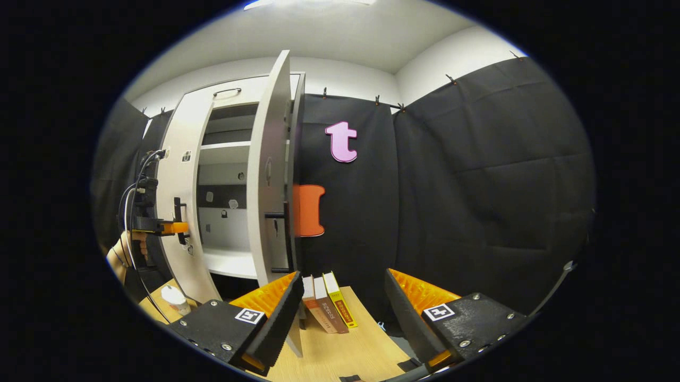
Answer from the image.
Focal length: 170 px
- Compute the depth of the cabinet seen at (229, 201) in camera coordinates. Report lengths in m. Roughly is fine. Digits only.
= 0.62
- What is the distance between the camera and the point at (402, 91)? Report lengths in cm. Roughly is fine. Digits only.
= 139
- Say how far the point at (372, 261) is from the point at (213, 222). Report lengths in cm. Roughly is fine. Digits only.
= 85
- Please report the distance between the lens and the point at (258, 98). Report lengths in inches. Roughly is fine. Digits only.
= 14
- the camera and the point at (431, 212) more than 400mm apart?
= yes
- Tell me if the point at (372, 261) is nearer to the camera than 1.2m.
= yes
